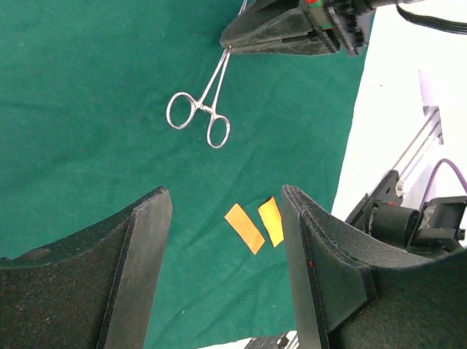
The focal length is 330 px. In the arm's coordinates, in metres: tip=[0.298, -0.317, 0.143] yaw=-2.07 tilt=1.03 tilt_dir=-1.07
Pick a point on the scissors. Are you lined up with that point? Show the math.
Scissors: at (197, 104)
Going straight down, the gripper lands at: (118, 170)
Gap right in the image ≈ 0.070 m
Gap up in the image ≈ 0.052 m
Image right, in the arm's axes = (cos(yaw), sin(yaw)) = (cos(-2.07), sin(-2.07)) = (-0.479, -0.878)
Image up, in the arm's axes = (-sin(yaw), cos(yaw)) = (0.878, -0.479)
Move = gap right * image right + gap up * image up = 0.070 * (-0.479, -0.878) + 0.052 * (0.878, -0.479) = (0.012, -0.086) m
Target = tip + move = (0.298, -0.317) + (0.012, -0.086) = (0.310, -0.403) m
Distance to move = sqrt(0.012^2 + (-0.086)^2) = 0.087 m
Lined up (within 0.02 m)? 0.087 >= 0.02, so no
